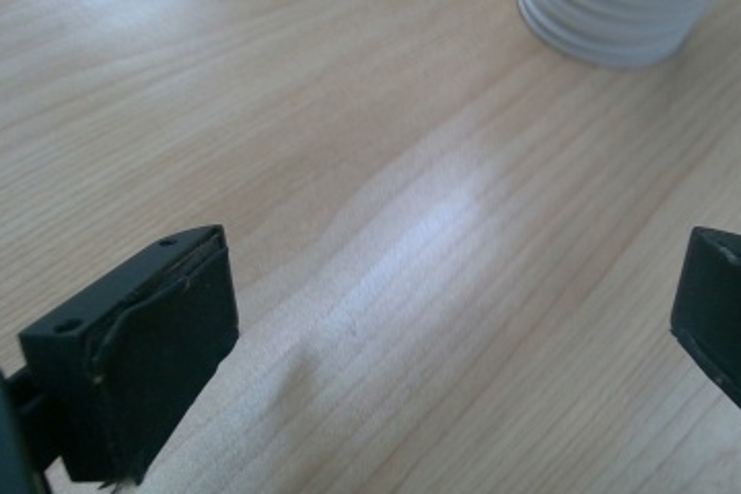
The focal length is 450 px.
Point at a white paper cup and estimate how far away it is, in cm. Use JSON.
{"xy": [616, 33], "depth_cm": 16.2}
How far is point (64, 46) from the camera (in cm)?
16.4
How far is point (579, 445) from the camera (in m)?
0.11
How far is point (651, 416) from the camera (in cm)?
11.8
